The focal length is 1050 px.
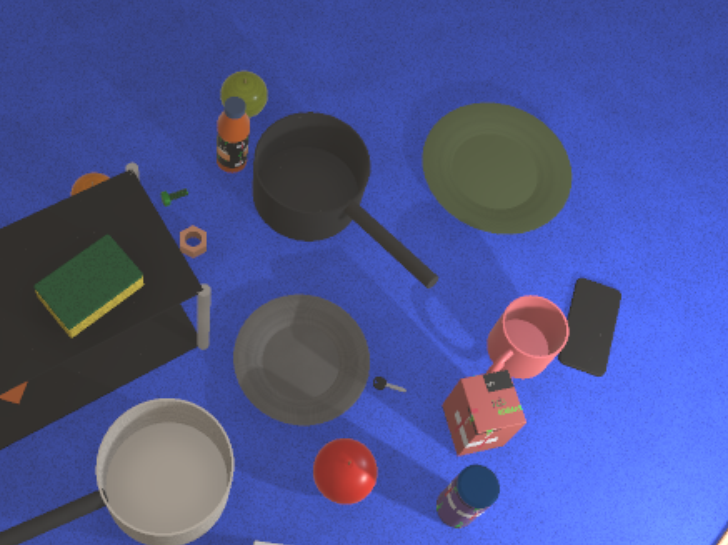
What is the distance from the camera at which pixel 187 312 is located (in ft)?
4.880

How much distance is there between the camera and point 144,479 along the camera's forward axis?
1382 millimetres

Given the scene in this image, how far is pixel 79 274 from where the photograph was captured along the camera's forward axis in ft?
4.088

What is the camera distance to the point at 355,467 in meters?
1.356

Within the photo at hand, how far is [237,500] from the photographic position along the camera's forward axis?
139.3 centimetres

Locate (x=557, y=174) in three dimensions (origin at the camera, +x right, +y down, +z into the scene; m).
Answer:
(0.299, -0.154, 1.654)

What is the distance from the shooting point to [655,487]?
1.485 metres

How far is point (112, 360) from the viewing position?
1438 mm

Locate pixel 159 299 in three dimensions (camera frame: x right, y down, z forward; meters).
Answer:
(-0.252, 0.033, 1.283)

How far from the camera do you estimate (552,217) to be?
1.615 m

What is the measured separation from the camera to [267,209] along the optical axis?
4.977ft
